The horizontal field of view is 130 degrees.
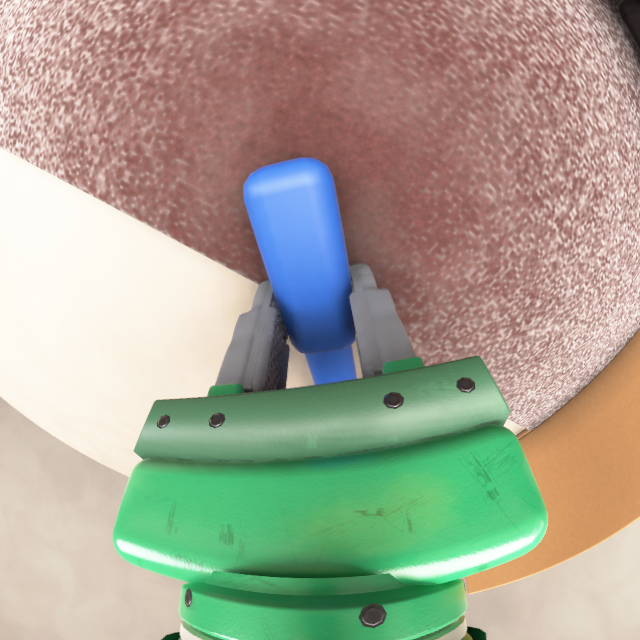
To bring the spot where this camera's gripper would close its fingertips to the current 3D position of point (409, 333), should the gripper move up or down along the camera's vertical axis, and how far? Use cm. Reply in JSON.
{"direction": "down", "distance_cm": 2.3}

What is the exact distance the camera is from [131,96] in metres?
0.083

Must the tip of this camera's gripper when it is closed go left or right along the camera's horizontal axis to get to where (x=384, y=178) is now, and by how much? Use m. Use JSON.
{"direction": "right", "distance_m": 0.031}

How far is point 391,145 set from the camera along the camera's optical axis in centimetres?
10.7

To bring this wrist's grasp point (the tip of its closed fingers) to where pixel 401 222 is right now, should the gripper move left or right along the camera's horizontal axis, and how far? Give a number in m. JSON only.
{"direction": "right", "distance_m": 0.042}

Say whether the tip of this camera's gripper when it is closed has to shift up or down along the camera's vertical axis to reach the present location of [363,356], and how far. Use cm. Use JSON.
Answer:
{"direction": "down", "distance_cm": 2.6}

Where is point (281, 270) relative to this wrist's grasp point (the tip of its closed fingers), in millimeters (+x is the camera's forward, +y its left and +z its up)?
(-36, 15, 7)

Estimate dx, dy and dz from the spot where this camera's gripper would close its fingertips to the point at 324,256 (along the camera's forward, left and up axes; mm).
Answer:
(-39, -3, 12)

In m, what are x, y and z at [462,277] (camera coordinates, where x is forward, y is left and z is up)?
(0.147, -0.082, 0.025)

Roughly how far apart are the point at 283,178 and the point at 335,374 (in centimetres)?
10.9

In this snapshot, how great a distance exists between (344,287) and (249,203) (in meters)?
0.055

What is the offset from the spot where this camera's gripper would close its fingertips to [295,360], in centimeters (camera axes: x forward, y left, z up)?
(4.0, 1.5, -4.2)

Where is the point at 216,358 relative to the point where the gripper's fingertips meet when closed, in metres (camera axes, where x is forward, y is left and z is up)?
(0.039, 0.073, -0.042)

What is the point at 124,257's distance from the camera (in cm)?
14.3

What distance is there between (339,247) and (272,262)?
0.029 meters

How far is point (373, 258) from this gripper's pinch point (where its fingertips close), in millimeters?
36

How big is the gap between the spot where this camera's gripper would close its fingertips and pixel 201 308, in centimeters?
7.5

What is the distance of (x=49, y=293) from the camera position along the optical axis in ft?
0.504

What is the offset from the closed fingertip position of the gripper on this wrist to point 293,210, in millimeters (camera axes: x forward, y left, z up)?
(-52, 9, 28)

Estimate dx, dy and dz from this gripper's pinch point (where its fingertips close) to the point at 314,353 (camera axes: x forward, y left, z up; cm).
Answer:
(-0.5, 0.1, -3.2)
